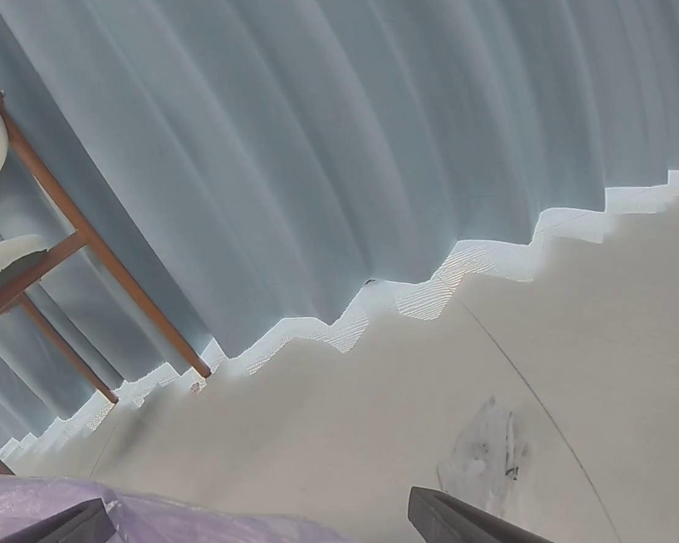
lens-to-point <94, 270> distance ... 59 centimeters
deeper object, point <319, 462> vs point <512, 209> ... Point <512, 209>
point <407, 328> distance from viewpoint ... 51 centimeters
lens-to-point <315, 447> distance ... 36 centimeters
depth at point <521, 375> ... 35 centimeters
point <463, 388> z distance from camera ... 37 centimeters
